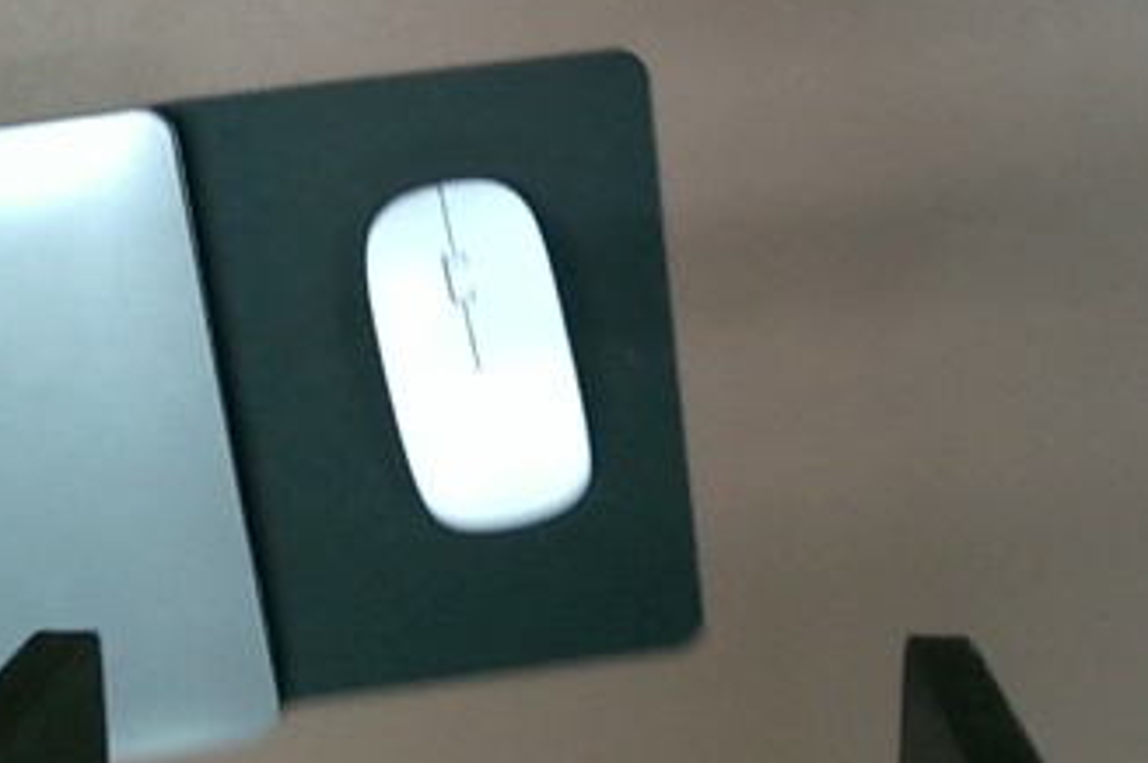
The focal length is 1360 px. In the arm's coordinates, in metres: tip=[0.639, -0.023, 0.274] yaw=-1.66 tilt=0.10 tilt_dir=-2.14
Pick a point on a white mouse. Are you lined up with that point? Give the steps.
White mouse: pixel (463, 299)
Where the gripper would land: (483, 282)
Gap right in the image ≈ -0.007 m
Gap up in the image ≈ -0.005 m
Image right, in the arm's axes = (cos(yaw), sin(yaw)) = (cos(-1.66), sin(-1.66)) = (-0.089, -0.996)
Image up, in the arm's axes = (-sin(yaw), cos(yaw)) = (0.996, -0.089)
Move = gap right × image right + gap up × image up = -0.007 × (-0.089, -0.996) + (-0.005) × (0.996, -0.089) = (-0.004, 0.007) m
Target = tip + move = (0.639, -0.023) + (-0.004, 0.007) = (0.635, -0.016) m
Length of the move = √((-0.004)² + 0.007²) = 0.008 m
Lined up (within 0.02 m)? 0.008 < 0.02, so yes
